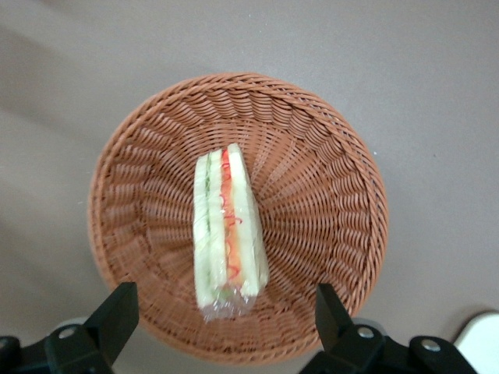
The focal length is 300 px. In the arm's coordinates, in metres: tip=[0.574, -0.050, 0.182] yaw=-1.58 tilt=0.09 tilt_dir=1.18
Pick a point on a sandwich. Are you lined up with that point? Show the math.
Sandwich: at (226, 234)
Where the gripper would land: (243, 246)
Error right in the image ≈ -0.014 m
Error up in the image ≈ 0.008 m
Image right, in the arm's axes = (cos(yaw), sin(yaw)) = (cos(-1.58), sin(-1.58)) = (-0.009, -1.000)
Image up, in the arm's axes = (-sin(yaw), cos(yaw)) = (1.000, -0.009)
Move = error right · image right + error up · image up = -0.014 · (-0.009, -1.000) + 0.008 · (1.000, -0.009) = (0.008, 0.014) m
Goal = tip + move = (0.574, -0.050) + (0.008, 0.014) = (0.582, -0.036) m
Length of the move = √(0.008² + 0.014²) = 0.016 m
Lined up (within 0.02 m)? 0.016 < 0.02, so yes
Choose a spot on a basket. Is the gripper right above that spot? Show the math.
Basket: at (327, 156)
Where the gripper would land: (243, 246)
Error right in the image ≈ 0.076 m
Error up in the image ≈ 0.068 m
Image right, in the arm's axes = (cos(yaw), sin(yaw)) = (cos(-1.58), sin(-1.58)) = (-0.009, -1.000)
Image up, in the arm's axes = (-sin(yaw), cos(yaw)) = (1.000, -0.009)
Move = error right · image right + error up · image up = 0.076 · (-0.009, -1.000) + 0.068 · (1.000, -0.009) = (0.067, -0.077) m
Goal = tip + move = (0.574, -0.050) + (0.067, -0.077) = (0.641, -0.127) m
Length of the move = √(0.067² + (-0.077)²) = 0.102 m
Lined up (within 0.02 m)? 0.102 ≥ 0.02, so no
